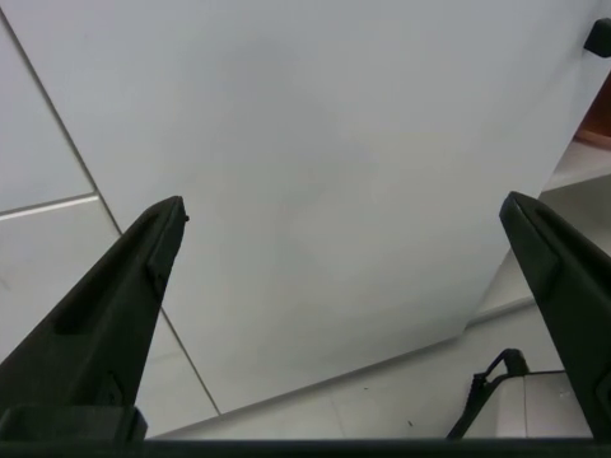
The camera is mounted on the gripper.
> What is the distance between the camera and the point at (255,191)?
25.7 centimetres
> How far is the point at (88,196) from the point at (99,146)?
3.4 centimetres
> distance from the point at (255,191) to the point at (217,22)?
10.2 centimetres
